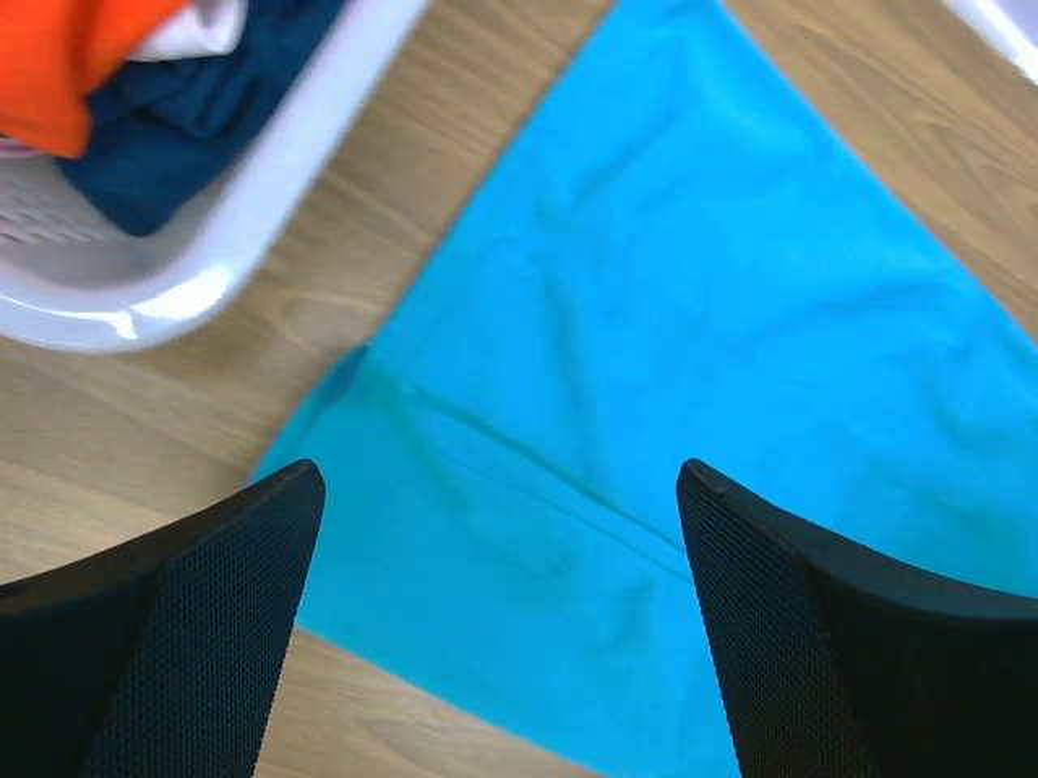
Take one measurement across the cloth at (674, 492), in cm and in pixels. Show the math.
Actual size ≈ 33.4 cm
Opposite edges: (494, 721), (900, 206)
Size in pixels = sqrt((900 - 494)^2 + (721 - 206)^2) = 656 px
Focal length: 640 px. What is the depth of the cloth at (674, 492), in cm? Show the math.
Depth = focal length * actual size / size in pixels = 640 * 33.4 / 656 = 32.6 cm
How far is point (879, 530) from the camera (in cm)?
34.4
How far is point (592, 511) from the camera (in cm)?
29.0
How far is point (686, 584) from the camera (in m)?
0.306
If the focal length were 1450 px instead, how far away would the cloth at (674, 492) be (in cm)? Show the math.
Depth = focal length * actual size / size in pixels = 1450 * 33.4 / 656 = 73.8 cm
